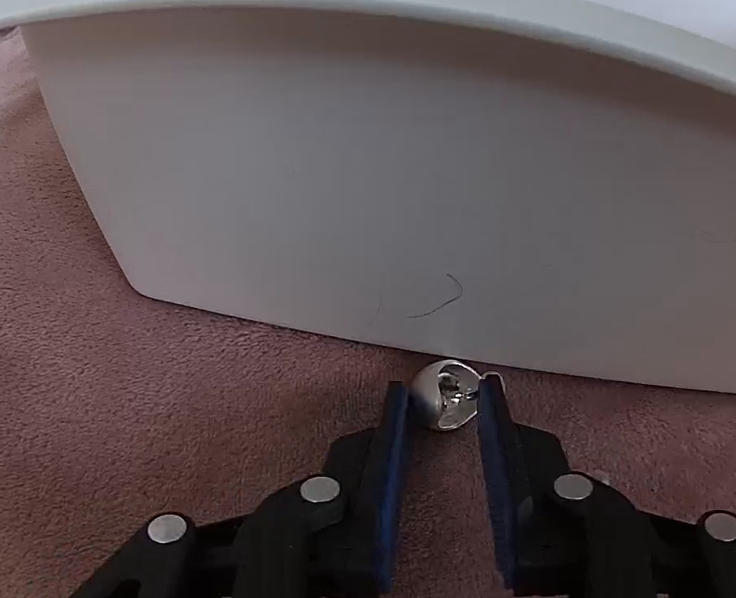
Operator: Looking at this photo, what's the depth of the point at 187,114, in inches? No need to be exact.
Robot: about 3in
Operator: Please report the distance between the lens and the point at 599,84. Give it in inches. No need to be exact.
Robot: about 2in
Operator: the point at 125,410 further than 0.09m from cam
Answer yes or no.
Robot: yes
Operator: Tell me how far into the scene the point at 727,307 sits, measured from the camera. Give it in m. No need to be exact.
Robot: about 0.09m
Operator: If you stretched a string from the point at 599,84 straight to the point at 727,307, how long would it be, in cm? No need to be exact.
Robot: about 7cm
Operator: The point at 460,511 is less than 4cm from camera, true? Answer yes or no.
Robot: no
